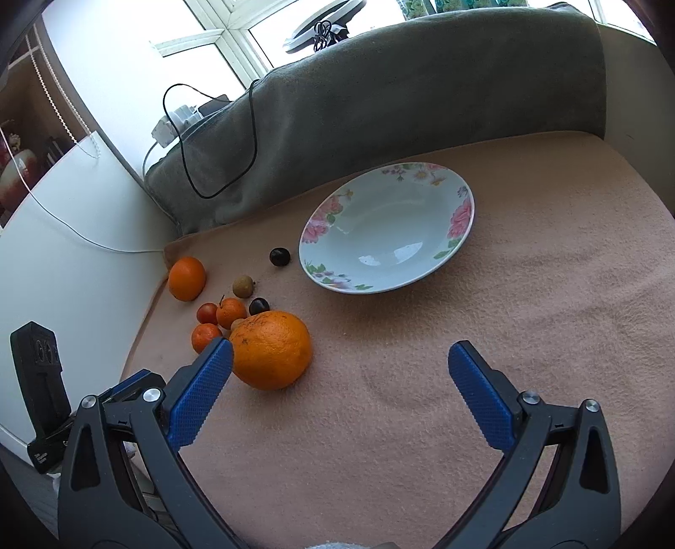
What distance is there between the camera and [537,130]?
0.770ft

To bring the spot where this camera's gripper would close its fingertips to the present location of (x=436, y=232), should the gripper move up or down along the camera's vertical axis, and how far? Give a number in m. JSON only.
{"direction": "up", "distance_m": 0.068}

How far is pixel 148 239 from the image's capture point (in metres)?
0.458

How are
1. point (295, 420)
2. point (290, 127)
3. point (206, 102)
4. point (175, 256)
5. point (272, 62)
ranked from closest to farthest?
point (295, 420)
point (290, 127)
point (206, 102)
point (175, 256)
point (272, 62)

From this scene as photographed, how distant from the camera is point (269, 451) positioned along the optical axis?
0.164m

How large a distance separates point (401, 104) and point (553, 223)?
0.212 meters

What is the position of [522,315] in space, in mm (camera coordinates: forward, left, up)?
(148, -129, -34)

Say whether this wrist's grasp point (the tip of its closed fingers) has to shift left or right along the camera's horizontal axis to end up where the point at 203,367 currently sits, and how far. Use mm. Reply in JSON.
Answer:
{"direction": "left", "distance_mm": 51}

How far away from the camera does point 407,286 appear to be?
213 mm

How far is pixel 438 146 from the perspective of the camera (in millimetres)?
298

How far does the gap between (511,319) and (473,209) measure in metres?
0.094

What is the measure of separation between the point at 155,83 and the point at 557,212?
2.933 ft

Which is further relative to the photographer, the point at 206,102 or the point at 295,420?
the point at 206,102

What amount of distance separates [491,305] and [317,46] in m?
0.410

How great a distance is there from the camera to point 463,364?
0.293ft

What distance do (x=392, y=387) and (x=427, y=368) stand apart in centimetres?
2.8

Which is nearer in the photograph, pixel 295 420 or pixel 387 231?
pixel 295 420

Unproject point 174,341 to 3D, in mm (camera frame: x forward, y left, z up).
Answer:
(328, 253, -114)

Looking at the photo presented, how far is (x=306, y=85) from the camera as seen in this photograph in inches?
9.88

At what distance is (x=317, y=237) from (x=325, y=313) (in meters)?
0.087

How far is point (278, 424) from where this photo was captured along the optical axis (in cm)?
17.8

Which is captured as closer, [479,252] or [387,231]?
[479,252]

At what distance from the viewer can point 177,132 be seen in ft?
1.079

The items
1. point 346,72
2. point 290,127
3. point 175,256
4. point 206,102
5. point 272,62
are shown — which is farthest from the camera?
point 272,62

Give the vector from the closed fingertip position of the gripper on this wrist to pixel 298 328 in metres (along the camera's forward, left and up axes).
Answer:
(0.064, 0.032, -0.011)

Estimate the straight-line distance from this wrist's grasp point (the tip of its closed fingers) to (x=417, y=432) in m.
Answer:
0.083

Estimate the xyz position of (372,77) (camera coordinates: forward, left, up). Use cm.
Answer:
(23.6, -3.8, 21.4)
